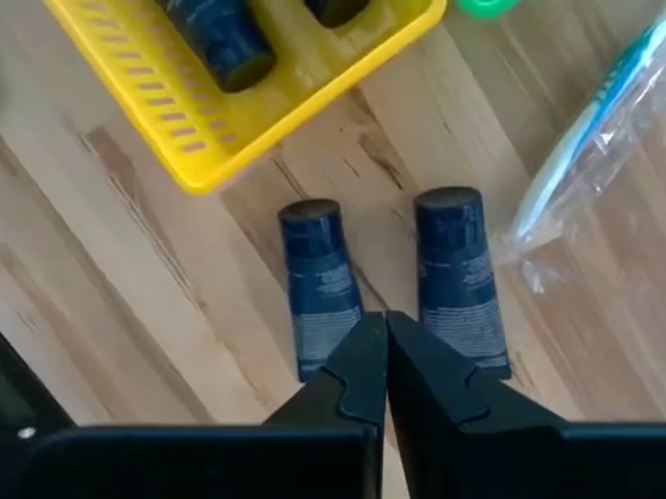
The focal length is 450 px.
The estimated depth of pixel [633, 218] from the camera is 0.194 meters.
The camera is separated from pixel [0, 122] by 0.244 meters.
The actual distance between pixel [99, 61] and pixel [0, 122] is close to 0.123 meters.
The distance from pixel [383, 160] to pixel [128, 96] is 0.108 meters.
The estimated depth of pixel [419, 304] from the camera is 0.214 meters.
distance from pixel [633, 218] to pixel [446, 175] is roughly 0.085 meters
